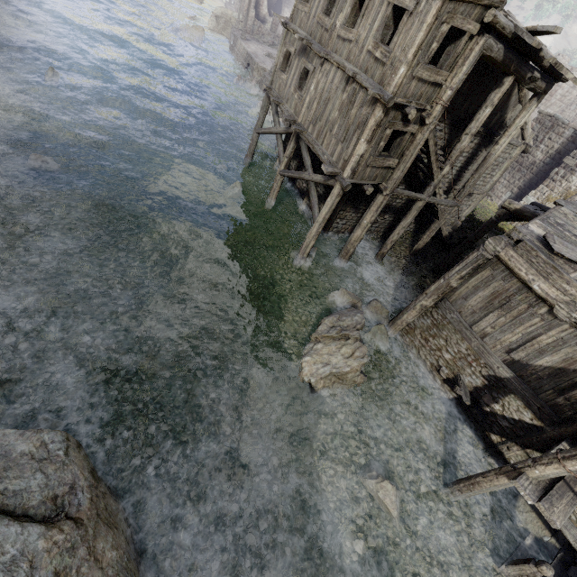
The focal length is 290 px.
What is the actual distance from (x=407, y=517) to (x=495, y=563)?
2.38 meters

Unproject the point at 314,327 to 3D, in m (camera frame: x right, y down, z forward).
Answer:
(1.01, 1.55, 11.39)

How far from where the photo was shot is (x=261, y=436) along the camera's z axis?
8.09 meters

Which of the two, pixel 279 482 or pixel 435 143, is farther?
pixel 435 143

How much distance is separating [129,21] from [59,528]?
47.4 meters

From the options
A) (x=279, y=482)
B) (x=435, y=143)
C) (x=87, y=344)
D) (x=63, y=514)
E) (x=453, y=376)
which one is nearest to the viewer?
(x=63, y=514)

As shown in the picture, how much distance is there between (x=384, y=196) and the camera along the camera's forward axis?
1203 cm

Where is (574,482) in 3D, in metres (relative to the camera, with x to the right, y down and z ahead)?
(6.71, 4.56, 6.77)

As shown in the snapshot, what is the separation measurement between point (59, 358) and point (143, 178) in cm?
1018

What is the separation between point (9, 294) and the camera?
330 inches

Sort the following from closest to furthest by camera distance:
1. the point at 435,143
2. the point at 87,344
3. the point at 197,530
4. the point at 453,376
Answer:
the point at 197,530 < the point at 87,344 < the point at 453,376 < the point at 435,143

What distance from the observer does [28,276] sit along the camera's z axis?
897cm

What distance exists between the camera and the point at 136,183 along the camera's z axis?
1420 centimetres

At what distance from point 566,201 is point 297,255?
9427mm

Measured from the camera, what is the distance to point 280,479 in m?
7.52

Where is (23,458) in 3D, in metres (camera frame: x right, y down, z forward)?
(-4.80, 3.08, 5.23)

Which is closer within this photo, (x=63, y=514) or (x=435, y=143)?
(x=63, y=514)

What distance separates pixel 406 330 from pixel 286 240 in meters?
7.19

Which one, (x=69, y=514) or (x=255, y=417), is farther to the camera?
(x=255, y=417)

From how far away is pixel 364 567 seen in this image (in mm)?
6793

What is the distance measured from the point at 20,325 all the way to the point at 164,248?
207 inches

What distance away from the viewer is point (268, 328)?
35.2ft

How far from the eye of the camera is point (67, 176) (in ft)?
41.8
